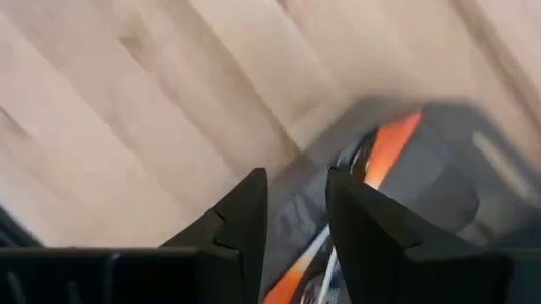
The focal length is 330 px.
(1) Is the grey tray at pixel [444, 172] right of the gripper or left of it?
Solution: right
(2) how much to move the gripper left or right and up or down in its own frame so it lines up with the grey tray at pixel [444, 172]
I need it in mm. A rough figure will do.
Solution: right 112, then down 57
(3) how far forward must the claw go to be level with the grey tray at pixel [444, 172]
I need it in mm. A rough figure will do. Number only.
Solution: 108
